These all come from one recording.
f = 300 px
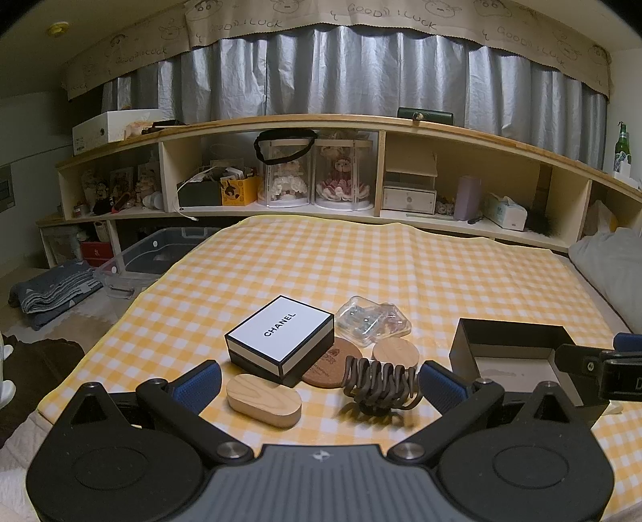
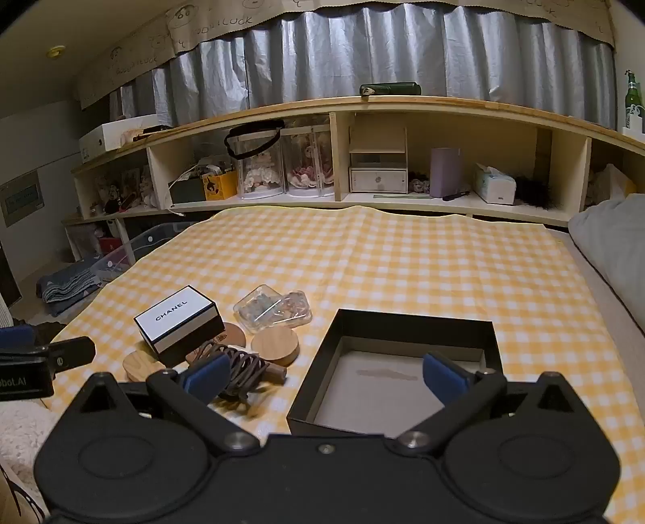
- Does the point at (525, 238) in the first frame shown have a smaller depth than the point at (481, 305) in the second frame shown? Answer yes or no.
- No.
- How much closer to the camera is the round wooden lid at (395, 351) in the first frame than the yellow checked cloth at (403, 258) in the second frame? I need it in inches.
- 6.8 inches.
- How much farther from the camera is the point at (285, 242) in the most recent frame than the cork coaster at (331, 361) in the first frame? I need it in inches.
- 10.6 inches.
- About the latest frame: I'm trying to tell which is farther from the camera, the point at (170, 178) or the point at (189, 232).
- The point at (170, 178).
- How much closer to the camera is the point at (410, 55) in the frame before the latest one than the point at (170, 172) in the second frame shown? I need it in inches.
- 8.0 inches.
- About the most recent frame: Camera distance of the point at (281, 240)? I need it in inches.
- 26.4 inches.
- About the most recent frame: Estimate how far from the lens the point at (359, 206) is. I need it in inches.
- 29.7 inches.
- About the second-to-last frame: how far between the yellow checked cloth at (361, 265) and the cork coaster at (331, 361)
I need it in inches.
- 11.2 inches.
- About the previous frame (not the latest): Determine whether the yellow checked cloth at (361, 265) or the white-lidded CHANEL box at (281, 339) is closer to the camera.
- The white-lidded CHANEL box.
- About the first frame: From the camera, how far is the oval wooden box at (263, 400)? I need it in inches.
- 12.2 inches.
